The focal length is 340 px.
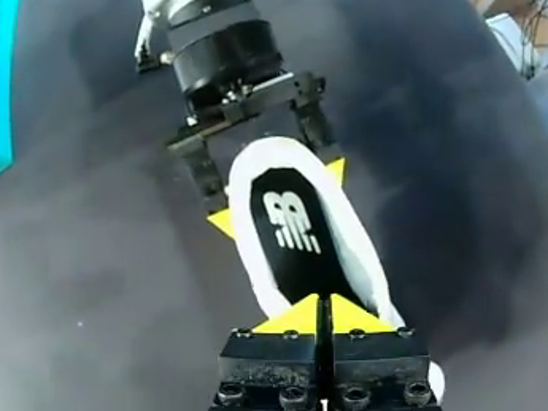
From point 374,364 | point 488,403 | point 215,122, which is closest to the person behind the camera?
point 374,364

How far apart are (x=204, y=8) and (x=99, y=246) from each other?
0.25 m

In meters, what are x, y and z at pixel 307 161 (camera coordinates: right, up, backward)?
(0.022, 0.029, -0.218)

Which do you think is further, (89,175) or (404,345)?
(89,175)

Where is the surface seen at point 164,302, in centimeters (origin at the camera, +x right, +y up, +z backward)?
(-11.0, -9.7, -31.3)

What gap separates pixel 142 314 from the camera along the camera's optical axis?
1.027 feet

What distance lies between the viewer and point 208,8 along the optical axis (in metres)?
0.21

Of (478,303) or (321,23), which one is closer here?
(478,303)

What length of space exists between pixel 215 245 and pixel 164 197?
70 millimetres

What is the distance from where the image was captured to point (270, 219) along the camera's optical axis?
0.899 feet

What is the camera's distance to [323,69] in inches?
13.06

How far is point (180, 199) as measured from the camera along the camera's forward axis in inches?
12.74

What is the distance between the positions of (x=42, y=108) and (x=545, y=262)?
0.65 meters

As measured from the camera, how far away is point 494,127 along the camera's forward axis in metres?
0.32

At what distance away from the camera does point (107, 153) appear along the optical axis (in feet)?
1.09

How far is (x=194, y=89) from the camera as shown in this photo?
184 mm

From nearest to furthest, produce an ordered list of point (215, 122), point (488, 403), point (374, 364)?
point (374, 364) < point (215, 122) < point (488, 403)

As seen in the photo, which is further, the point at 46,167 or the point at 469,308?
the point at 46,167

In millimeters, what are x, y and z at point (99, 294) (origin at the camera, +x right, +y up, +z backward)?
(-189, -98, -317)

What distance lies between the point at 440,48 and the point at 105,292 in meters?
0.47

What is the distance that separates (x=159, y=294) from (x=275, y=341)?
0.26 metres

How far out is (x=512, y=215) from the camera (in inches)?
11.93

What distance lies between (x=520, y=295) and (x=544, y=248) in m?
0.07
